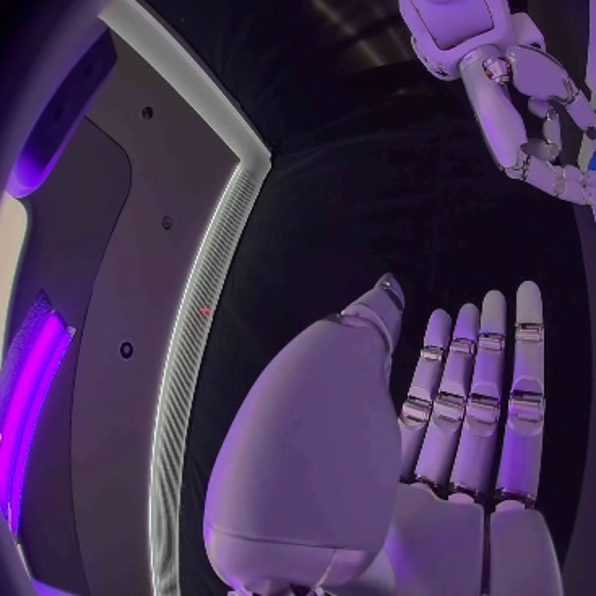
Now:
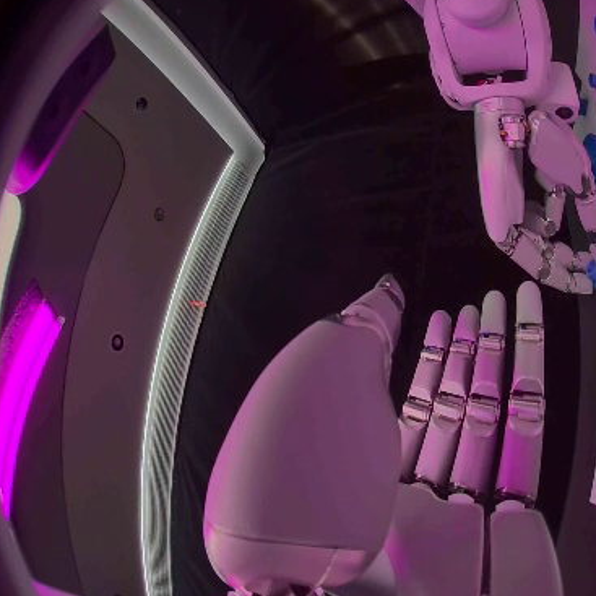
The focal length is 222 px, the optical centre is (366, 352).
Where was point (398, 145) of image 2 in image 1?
[405, 151]
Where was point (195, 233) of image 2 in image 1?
[203, 241]
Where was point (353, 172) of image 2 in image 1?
[360, 179]
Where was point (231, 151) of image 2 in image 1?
[237, 160]
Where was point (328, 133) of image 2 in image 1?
[334, 140]
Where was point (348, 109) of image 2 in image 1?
[353, 116]
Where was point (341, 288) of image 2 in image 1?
[351, 295]
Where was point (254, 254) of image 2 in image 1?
[262, 261]
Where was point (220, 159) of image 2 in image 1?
[226, 168]
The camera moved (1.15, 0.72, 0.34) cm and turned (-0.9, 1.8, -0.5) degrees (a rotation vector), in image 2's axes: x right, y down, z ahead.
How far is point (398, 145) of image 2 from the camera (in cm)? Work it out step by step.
Match in image 1: (405, 151)
Lens distortion: too large to triangulate
Estimated depth ≈ 86.2 cm
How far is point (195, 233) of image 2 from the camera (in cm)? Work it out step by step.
Match in image 1: (203, 241)
Lens distortion: too large to triangulate
Estimated depth ≈ 102.4 cm
